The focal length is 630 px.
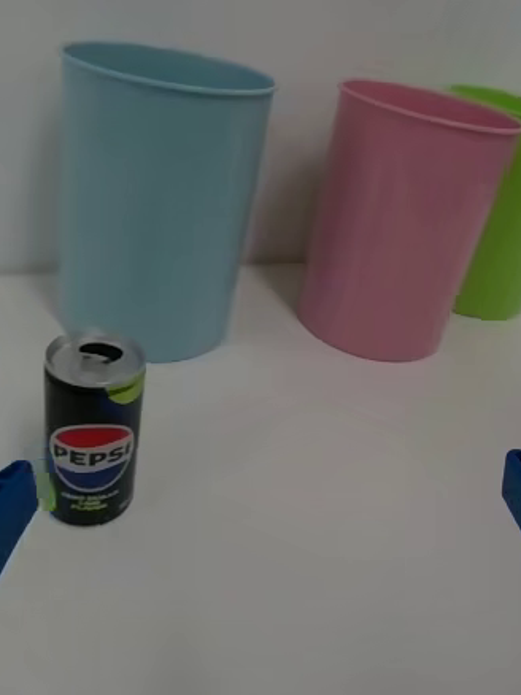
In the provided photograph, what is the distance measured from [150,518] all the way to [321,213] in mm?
322

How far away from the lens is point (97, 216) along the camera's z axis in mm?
454

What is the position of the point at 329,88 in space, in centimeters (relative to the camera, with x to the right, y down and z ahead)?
(7.2, -27.0, 62.6)

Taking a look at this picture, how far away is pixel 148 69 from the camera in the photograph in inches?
20.58

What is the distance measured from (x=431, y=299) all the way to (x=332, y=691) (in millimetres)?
350

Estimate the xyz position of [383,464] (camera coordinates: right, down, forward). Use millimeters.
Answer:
(89, 83, 455)

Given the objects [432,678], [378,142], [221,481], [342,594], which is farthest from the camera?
[378,142]

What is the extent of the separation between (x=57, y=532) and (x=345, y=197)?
0.346 metres

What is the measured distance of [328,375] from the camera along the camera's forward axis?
0.550m

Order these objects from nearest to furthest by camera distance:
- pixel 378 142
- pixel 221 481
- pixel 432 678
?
pixel 432 678, pixel 221 481, pixel 378 142

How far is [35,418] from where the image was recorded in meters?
0.441

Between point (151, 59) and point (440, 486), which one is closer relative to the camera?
point (440, 486)

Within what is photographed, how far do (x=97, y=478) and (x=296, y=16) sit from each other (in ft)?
1.519

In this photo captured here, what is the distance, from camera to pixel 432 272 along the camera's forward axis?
0.542 meters

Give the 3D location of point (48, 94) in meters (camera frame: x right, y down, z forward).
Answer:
(-0.182, -0.218, 0.524)

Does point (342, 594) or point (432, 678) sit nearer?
point (432, 678)

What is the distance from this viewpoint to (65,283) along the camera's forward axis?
1.676 feet

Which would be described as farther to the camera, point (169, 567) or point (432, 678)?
point (169, 567)

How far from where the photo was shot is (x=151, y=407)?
47.4 cm

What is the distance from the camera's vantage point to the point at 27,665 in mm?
294

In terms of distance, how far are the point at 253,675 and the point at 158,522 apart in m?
0.106

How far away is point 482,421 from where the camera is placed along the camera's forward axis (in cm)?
52.7

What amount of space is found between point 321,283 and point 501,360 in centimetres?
20.5
